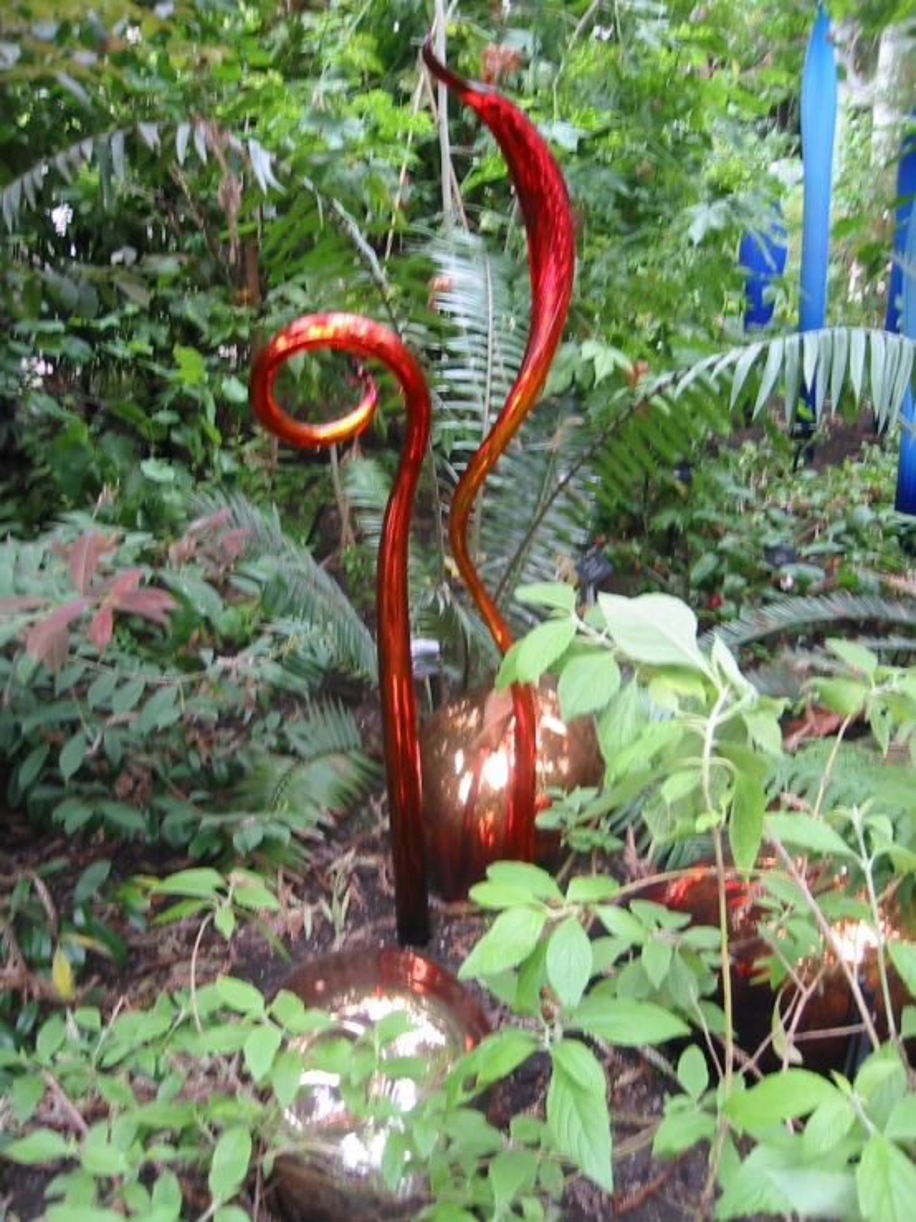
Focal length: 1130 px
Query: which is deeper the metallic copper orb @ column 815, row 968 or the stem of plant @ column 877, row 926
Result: metallic copper orb
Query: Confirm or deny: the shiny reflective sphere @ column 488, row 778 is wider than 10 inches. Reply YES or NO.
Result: YES
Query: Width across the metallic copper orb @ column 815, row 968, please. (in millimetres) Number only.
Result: 364
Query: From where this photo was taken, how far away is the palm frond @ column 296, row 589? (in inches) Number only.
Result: 84.1
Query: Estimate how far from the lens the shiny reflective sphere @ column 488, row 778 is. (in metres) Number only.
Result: 1.902
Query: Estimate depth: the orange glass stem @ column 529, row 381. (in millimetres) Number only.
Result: 1650
